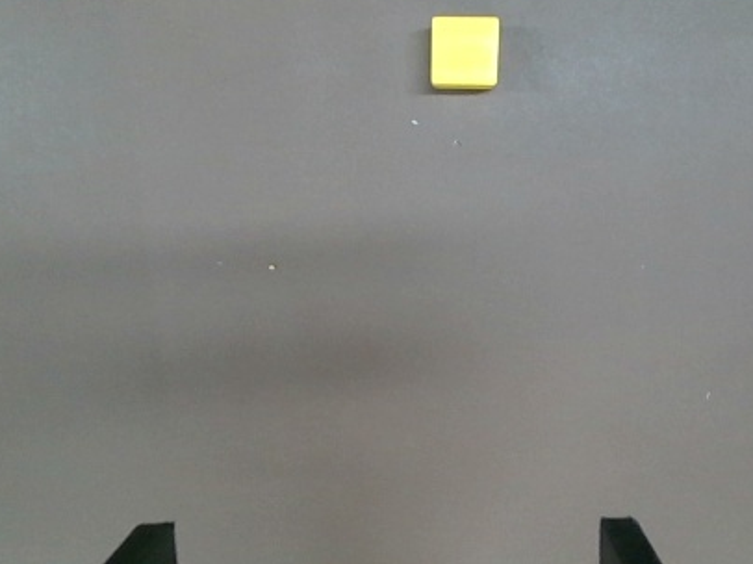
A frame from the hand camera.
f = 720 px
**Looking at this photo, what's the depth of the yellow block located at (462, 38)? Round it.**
Somewhere near 53 cm.

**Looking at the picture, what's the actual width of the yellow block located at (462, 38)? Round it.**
Probably around 5 cm.

